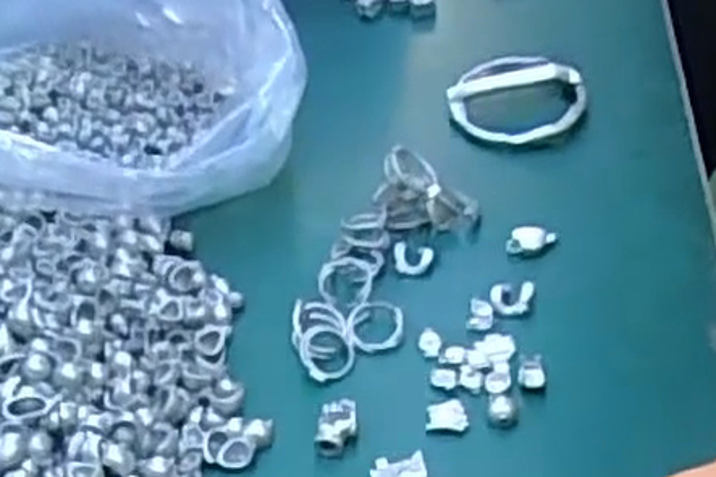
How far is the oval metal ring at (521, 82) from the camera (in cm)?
51.0
